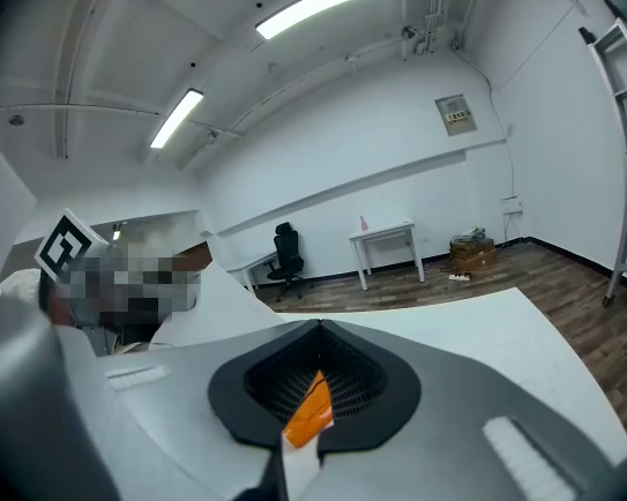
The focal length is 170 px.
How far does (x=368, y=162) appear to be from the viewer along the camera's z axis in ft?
6.13

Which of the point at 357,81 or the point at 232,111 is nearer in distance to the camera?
the point at 357,81

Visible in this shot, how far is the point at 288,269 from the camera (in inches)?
97.12

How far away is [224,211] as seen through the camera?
3066 millimetres

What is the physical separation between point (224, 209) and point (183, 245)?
2.05 meters

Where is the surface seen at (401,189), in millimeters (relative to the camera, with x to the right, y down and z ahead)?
(1060, -727, 1877)

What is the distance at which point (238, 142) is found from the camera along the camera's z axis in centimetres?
250.5

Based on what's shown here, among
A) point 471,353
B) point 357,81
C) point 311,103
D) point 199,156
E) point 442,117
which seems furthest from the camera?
point 199,156

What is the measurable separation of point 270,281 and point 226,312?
301.6 centimetres

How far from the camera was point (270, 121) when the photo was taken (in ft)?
7.16

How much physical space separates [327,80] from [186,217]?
397.0cm

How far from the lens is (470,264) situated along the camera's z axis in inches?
56.36

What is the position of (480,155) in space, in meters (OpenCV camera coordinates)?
(1.909, -1.062, 1.308)

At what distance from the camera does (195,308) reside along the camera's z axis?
193 mm

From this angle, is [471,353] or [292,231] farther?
[292,231]

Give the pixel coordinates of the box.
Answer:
[308, 411]

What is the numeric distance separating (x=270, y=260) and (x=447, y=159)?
2.79 m

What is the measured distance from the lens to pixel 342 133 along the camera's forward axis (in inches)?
73.70
